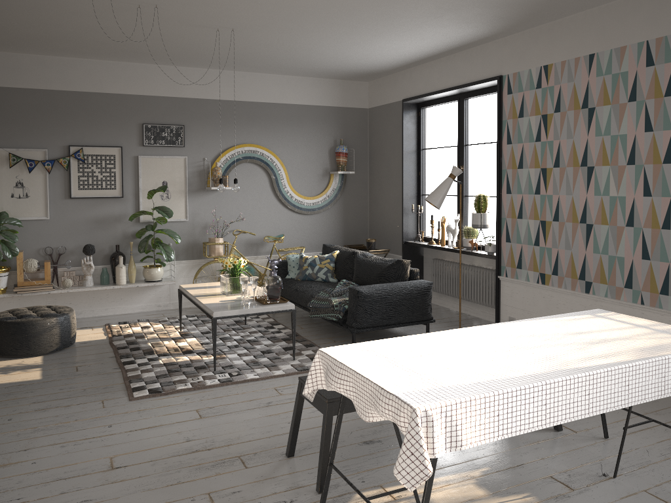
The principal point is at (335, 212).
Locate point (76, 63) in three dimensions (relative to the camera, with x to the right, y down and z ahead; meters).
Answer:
(-2.96, -1.70, 6.64)

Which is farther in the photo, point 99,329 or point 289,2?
point 99,329

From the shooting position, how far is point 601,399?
92.9 inches

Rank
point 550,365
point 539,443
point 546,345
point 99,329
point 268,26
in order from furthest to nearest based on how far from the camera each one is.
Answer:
point 99,329 > point 268,26 > point 539,443 > point 546,345 > point 550,365

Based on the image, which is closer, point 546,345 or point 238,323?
point 546,345

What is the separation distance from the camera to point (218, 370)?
476 cm

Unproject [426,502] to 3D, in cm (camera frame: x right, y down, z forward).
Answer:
(32, 103, 205)

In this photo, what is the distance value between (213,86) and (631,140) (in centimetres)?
488

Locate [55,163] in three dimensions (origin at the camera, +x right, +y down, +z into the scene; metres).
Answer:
(-3.18, -0.55, 6.59)

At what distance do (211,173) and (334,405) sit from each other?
4.88 meters

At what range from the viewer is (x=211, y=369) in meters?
4.77

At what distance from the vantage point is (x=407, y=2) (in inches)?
184

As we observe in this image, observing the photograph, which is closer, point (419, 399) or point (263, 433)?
point (419, 399)

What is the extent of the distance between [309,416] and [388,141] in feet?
15.4

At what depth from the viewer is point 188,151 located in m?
7.23

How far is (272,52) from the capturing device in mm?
6417

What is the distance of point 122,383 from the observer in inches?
178

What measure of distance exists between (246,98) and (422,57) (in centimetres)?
234

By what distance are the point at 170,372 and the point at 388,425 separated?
6.40 ft

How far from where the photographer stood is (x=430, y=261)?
7529mm

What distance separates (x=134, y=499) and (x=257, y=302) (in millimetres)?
2350

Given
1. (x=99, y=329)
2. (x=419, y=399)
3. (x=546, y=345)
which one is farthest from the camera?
(x=99, y=329)

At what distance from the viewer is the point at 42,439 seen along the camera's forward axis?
3531mm
